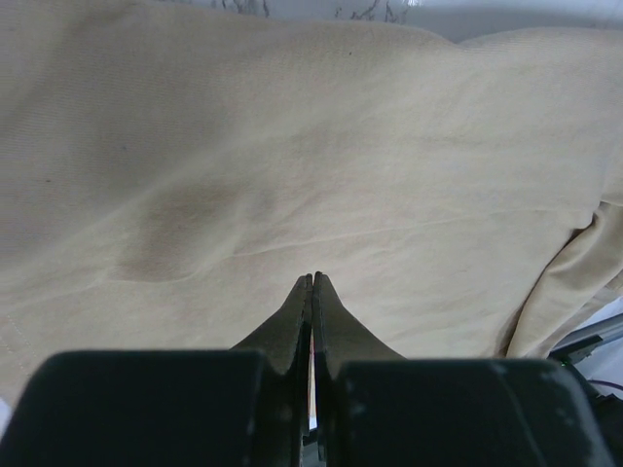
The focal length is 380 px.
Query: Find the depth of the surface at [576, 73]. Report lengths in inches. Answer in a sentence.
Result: The surface at [576, 73] lies at roughly 6.5 in from the camera.
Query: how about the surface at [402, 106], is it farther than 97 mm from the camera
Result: Yes
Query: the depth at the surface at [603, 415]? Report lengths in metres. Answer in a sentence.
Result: Along the camera's viewing axis, the surface at [603, 415] is 0.488 m out.
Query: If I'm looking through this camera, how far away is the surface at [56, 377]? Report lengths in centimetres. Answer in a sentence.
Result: The surface at [56, 377] has a depth from the camera of 3.3 cm.
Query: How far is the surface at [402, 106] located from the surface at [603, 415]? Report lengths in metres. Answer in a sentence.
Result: In the real scene, the surface at [402, 106] and the surface at [603, 415] are separated by 0.558 m, point to point.
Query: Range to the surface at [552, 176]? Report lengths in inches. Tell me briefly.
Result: The depth of the surface at [552, 176] is 8.6 in.
